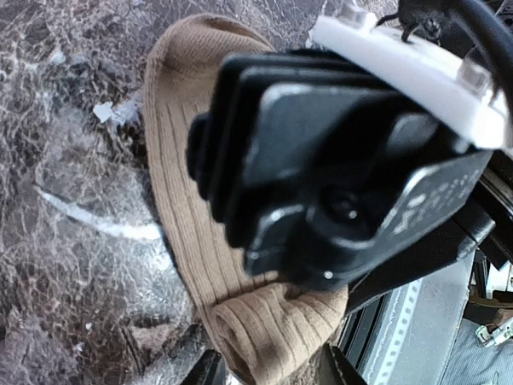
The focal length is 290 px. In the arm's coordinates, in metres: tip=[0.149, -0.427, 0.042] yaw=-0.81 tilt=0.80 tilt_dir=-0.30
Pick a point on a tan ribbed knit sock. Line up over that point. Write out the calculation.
Tan ribbed knit sock: pixel (266, 326)
Going straight down, the gripper lands at: (259, 353)
Error right in the image ≈ 0.005 m
Error up in the image ≈ 0.009 m
Image right, in the arm's axes = (cos(yaw), sin(yaw)) = (cos(-0.81), sin(-0.81)) = (0.689, -0.724)
Image up, in the arm's axes = (-sin(yaw), cos(yaw)) = (0.724, 0.689)
Move = error right × image right + error up × image up = 0.005 × (0.689, -0.724) + 0.009 × (0.724, 0.689) = (0.010, 0.003) m
New position = tip + move = (0.149, -0.427) + (0.010, 0.003) = (0.159, -0.424) m
Distance to move = √(0.010² + 0.003²) = 0.010 m
Already lined up (within 0.02 m)? 0.010 < 0.02, so yes
